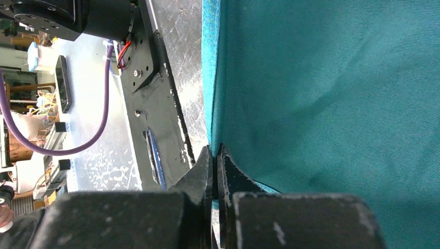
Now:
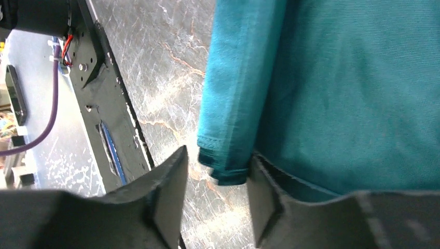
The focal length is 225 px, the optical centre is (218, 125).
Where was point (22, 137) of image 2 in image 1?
[64, 124]
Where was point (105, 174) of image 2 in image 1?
[145, 180]
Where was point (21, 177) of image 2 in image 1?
[59, 161]
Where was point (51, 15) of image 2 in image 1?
[114, 21]
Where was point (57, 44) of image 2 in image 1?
[111, 44]
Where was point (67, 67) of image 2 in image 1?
[120, 69]
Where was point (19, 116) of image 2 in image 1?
[64, 104]
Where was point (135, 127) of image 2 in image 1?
[185, 142]
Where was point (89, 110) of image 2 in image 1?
[137, 115]
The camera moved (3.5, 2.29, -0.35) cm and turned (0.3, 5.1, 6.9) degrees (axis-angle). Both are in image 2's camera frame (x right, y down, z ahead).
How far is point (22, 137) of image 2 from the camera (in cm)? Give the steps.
In image 1: (64, 124)
Lens distortion: small
Corrected for the turn = (64, 124) rotated by (-0.3, -5.1, -6.9) degrees = (34, 146)
Shift in x = 34 - 22 = 12 px
Pixels from centre = 34 - 218 = -184 px
Depth = (focal length × move right - pixels from centre × move ahead) / shift = (225 × 3.5 - (-184) × (-0.35)) / 12 = (787.5 - 64.4) / 12 = 723.1 / 12 = 60.3 cm
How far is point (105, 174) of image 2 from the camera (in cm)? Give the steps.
In image 1: (145, 180)
Lens distortion: small
Corrected for the turn = (145, 180) rotated by (-0.3, -5.1, -6.9) degrees = (130, 193)
Shift in x = 130 - 105 = 25 px
Pixels from centre = 130 - 218 = -88 px
Depth = (focal length × move right - pixels from centre × move ahead) / shift = (225 × 3.5 - (-88) × (-0.35)) / 25 = (787.5 - 30.8) / 25 = 756.7 / 25 = 30.3 cm
